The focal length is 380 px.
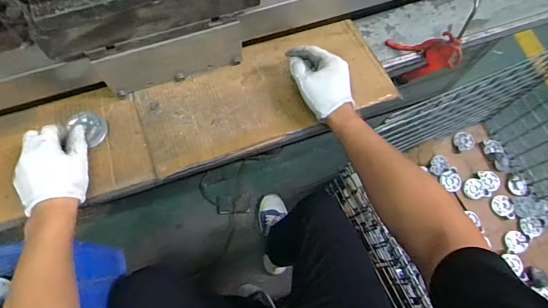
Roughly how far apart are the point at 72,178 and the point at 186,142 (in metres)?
0.157

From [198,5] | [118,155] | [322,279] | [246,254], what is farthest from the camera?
[246,254]

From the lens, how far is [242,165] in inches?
51.79

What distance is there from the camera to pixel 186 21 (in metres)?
0.512

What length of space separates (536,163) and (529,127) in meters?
0.132

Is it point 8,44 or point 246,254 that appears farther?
point 246,254

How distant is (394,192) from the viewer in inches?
19.40

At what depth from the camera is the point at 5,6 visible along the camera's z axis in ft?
1.704

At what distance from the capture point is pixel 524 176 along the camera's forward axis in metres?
1.319

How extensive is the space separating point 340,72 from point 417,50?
0.200 metres

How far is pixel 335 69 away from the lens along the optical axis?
0.541 meters

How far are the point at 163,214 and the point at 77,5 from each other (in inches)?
37.07

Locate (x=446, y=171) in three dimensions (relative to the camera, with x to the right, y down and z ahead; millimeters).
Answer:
(573, 57, 1269)

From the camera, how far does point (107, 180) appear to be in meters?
0.549

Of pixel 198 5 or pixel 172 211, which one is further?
pixel 172 211

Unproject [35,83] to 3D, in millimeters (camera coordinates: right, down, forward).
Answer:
(-365, -108, 585)

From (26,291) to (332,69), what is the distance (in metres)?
0.457

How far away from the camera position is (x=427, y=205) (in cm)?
46.8

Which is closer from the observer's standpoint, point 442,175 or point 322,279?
point 322,279

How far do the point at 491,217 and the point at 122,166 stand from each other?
1191 millimetres

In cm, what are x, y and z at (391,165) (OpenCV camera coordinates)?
(15.2, 1.4, 49.7)

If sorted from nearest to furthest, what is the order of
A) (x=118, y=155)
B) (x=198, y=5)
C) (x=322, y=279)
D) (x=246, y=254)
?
1. (x=198, y=5)
2. (x=118, y=155)
3. (x=322, y=279)
4. (x=246, y=254)

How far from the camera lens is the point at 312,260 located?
0.764m
